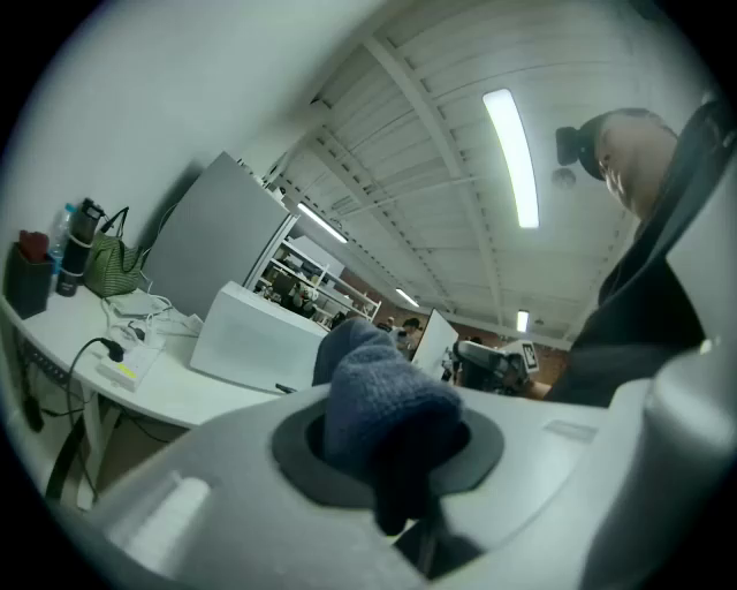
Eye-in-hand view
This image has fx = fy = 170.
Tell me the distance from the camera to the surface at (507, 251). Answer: 2.0 metres
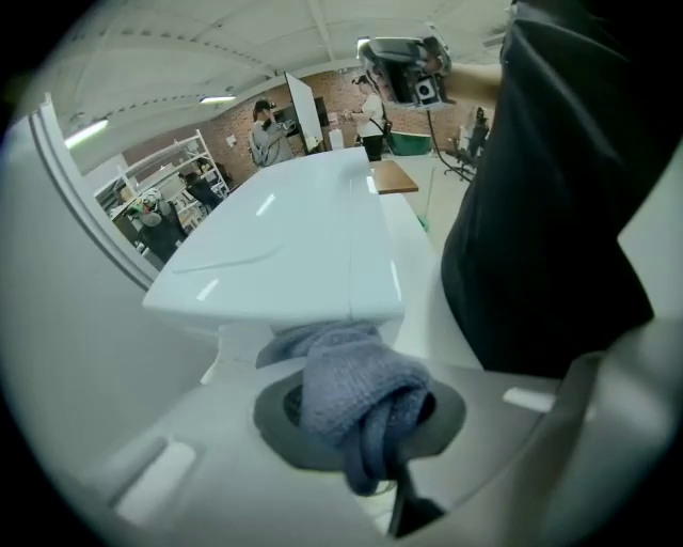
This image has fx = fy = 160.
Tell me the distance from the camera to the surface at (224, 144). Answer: 3.1 metres
